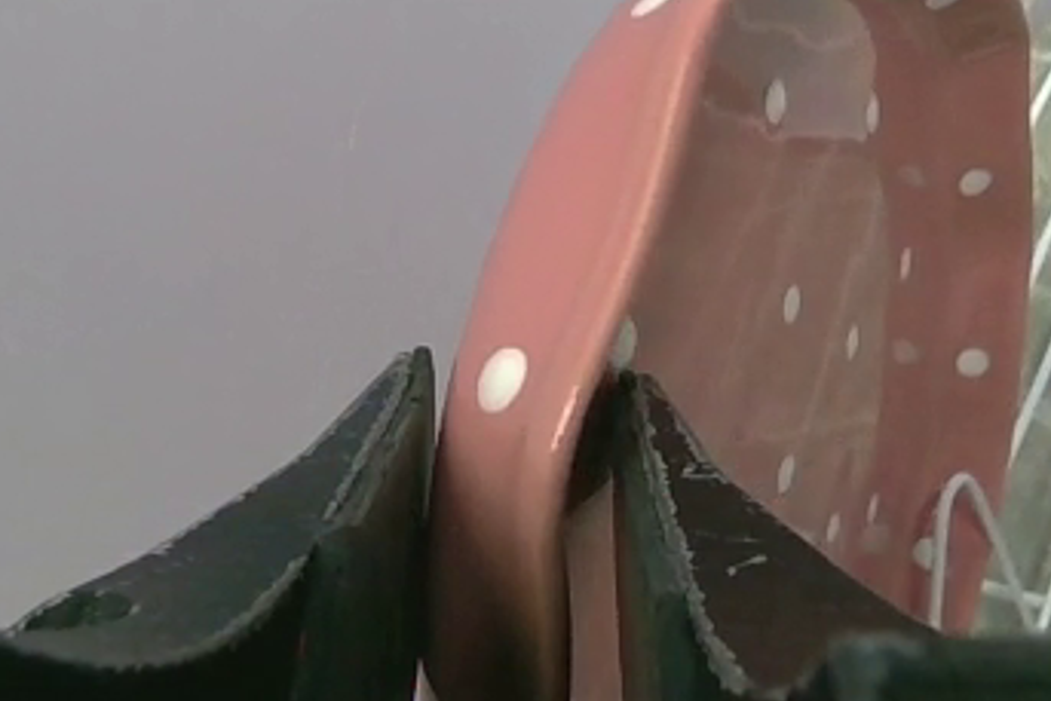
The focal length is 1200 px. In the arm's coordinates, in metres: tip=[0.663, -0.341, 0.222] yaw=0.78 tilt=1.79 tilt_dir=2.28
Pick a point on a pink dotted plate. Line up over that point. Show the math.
Pink dotted plate: pixel (770, 209)
Where the gripper would land: below the image
Error right in the image: about 0.032 m
Error up in the image: about 0.052 m
Image right, in the arm's axes = (cos(yaw), sin(yaw)) = (cos(0.78), sin(0.78)) = (0.711, 0.703)
Image up, in the arm's axes = (-sin(yaw), cos(yaw)) = (-0.703, 0.711)
Move = error right * image right + error up * image up = 0.032 * (0.711, 0.703) + 0.052 * (-0.703, 0.711) = (-0.014, 0.059) m
Target = tip + move = (0.663, -0.341) + (-0.014, 0.059) = (0.649, -0.282) m
Distance to move = sqrt((-0.014)^2 + 0.059^2) = 0.061 m
Already lined up (within 0.02 m)? 0.061 >= 0.02, so no
